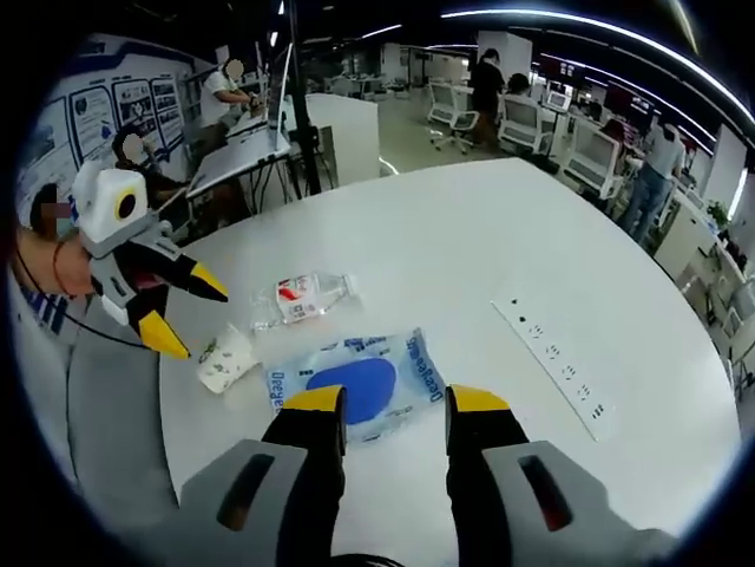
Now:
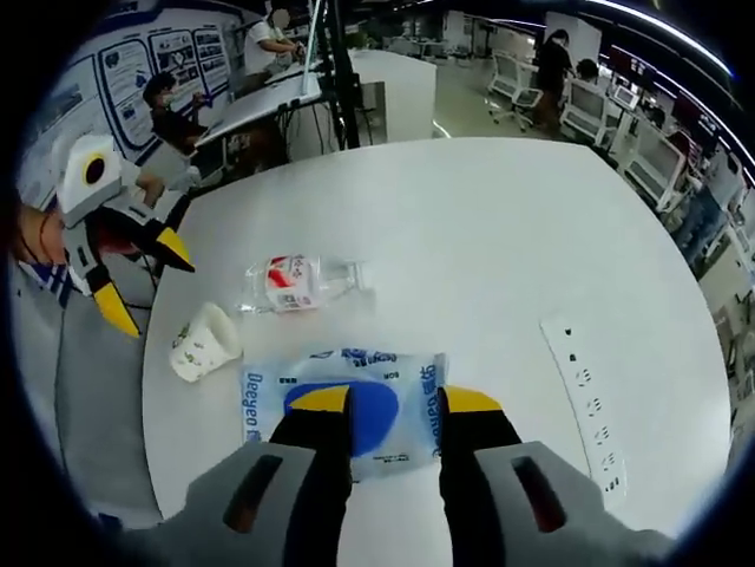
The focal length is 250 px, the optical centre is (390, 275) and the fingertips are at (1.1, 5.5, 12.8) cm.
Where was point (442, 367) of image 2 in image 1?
[421, 337]
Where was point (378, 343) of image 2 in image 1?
[370, 330]
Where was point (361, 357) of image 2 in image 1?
[359, 343]
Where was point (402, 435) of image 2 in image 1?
[403, 392]
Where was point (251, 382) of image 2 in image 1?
[275, 379]
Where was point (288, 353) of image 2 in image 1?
[302, 351]
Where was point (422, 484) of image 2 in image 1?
[424, 434]
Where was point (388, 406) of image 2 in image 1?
[387, 374]
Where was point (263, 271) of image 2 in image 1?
[273, 291]
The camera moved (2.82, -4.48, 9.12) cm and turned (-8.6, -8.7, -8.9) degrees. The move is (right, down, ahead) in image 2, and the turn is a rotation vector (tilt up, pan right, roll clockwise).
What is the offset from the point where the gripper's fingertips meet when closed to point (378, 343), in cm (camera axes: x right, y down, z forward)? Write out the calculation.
In image 1: (370, 330)
Lens distortion: small
Corrected for the turn = (370, 330) rotated by (8.6, 8.7, 8.9) degrees = (403, 291)
Parallax in y = 291 - 343 = -52 px
Pixels from centre = 291 - 275 = 16 px
Depth = (focal length * move down - pixels from centre * move ahead) / parallax = (250 * (-4.48) - 16 * 9.12) / (-52) = (-1120 - 145.92) / (-52) = -1265.92 / (-52) = 24.3 cm
Right of the camera ~ -1.3 cm
Down from the camera ~ 6.8 cm
Offset = (right, down, depth) - fingertips = (-1.3, 6.8, 24.3) - (1.1, 5.5, 12.8) = (-2.4, 1.3, 11.5) cm
Would the fingertips close on that exact spot? no
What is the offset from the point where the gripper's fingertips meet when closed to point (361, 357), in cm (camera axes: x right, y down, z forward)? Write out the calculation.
In image 1: (359, 343)
Lens distortion: small
Corrected for the turn = (359, 343) rotated by (8.6, 8.7, 8.9) degrees = (390, 301)
Parallax in y = 301 - 357 = -56 px
Pixels from centre = 301 - 275 = 26 px
Depth = (focal length * move down - pixels from centre * move ahead) / parallax = (250 * (-4.48) - 26 * 9.12) / (-56) = (-1120 - 237.12) / (-56) = -1357.12 / (-56) = 24.2 cm
Right of the camera ~ -3.0 cm
Down from the camera ~ 8.4 cm
Offset = (right, down, depth) - fingertips = (-3.0, 8.4, 24.2) - (1.1, 5.5, 12.8) = (-4.1, 2.9, 11.4) cm
Would the fingertips close on that exact spot? no
